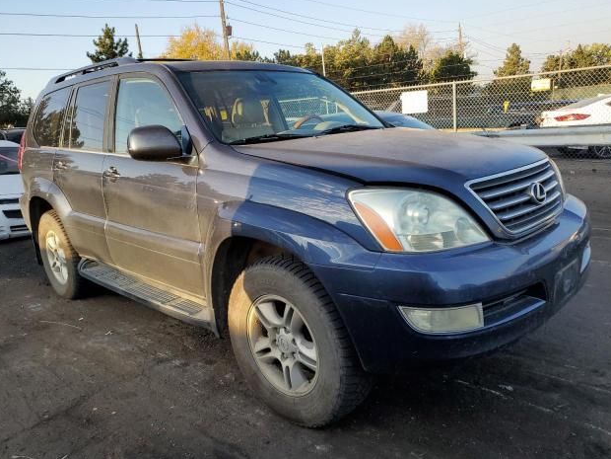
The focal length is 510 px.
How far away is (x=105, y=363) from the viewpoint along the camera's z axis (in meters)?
3.40

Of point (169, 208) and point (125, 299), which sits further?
point (125, 299)

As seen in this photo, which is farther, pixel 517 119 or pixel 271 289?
pixel 517 119

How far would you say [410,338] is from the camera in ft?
6.83

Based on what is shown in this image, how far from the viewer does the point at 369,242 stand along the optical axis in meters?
2.12

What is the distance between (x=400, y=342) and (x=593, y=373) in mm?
1466

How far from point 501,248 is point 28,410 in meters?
2.70

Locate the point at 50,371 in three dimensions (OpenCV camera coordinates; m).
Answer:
(-1.68, 0.93, 3.34)

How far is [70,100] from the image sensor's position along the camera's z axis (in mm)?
4306

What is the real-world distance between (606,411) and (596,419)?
100 mm

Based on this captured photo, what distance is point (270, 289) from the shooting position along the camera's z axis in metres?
2.47

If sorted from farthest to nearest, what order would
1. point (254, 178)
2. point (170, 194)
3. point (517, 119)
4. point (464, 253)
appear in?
point (517, 119) → point (170, 194) → point (254, 178) → point (464, 253)

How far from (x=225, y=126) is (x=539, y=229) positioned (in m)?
1.81

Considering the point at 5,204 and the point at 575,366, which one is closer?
the point at 575,366

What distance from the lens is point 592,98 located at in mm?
12147

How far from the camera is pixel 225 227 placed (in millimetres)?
2633

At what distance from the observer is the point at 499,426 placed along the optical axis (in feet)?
8.00

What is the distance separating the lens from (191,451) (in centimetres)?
243

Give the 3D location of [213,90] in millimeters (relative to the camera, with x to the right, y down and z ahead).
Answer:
(-583, -879, 3213)

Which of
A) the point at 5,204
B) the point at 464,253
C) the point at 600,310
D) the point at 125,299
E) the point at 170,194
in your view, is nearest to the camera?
the point at 464,253

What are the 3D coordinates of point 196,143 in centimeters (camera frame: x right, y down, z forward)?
(-62, -49, 290)

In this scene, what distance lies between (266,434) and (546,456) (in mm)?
1285

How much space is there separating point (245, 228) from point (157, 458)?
3.83 feet
